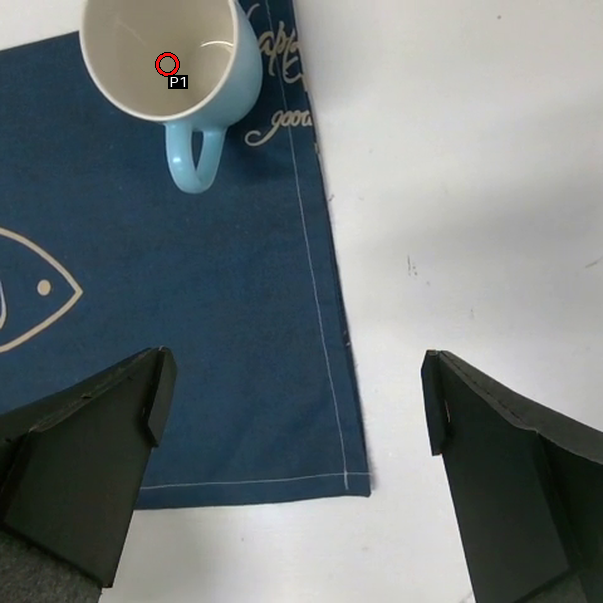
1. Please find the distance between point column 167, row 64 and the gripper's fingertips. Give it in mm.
Around 252 millimeters to point column 167, row 64.
